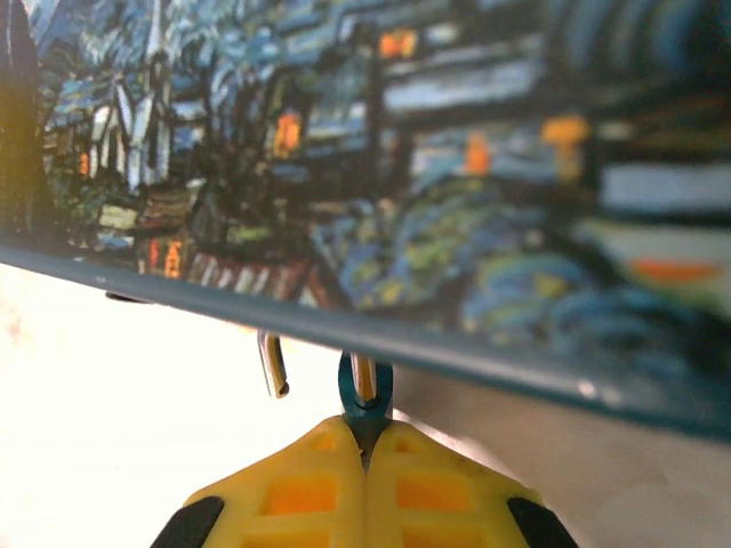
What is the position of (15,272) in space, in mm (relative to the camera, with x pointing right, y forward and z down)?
(-248, 314, -5)

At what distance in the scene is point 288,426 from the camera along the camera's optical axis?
0.139 meters

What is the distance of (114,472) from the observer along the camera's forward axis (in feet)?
0.691

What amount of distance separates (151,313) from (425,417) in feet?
0.452

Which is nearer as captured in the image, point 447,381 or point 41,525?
point 447,381

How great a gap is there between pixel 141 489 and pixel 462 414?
0.534 ft

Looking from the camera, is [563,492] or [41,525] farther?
[41,525]

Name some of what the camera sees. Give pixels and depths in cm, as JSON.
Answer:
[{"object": "padlock", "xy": [368, 402], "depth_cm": 9.2}]

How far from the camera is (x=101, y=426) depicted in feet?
0.724

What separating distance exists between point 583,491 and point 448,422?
0.031m

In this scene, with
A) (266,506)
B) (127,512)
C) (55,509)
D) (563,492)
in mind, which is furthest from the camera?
(55,509)

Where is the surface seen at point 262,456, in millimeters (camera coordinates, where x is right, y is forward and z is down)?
(-34, 146, 58)

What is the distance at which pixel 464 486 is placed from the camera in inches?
2.69

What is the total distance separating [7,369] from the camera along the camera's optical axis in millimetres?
316

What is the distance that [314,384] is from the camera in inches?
5.24

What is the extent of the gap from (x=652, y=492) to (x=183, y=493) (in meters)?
0.161

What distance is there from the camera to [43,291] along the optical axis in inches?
10.91

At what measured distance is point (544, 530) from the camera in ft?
0.185
